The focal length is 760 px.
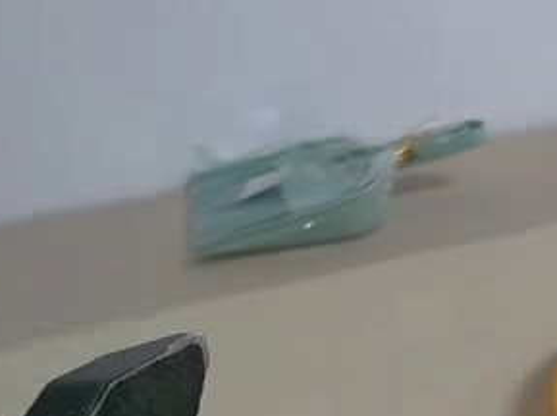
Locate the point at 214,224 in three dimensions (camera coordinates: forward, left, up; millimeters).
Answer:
(475, 37, -11)

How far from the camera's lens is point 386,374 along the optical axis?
0.299 m

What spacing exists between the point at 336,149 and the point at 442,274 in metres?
0.170

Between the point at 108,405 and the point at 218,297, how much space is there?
324mm

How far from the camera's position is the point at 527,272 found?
1.240ft

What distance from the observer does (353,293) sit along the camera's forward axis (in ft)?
1.243

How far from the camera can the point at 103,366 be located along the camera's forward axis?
0.268ft

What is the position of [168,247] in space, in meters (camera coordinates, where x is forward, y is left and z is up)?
(0.463, 0.063, -0.024)

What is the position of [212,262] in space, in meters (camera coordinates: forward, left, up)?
(0.437, 0.036, -0.031)

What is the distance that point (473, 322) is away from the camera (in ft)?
1.087

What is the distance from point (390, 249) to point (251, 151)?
16.7cm

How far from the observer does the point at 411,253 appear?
1.376 feet

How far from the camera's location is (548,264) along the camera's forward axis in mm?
383

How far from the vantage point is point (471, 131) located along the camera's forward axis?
20.06 inches

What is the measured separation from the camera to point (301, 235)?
446 millimetres
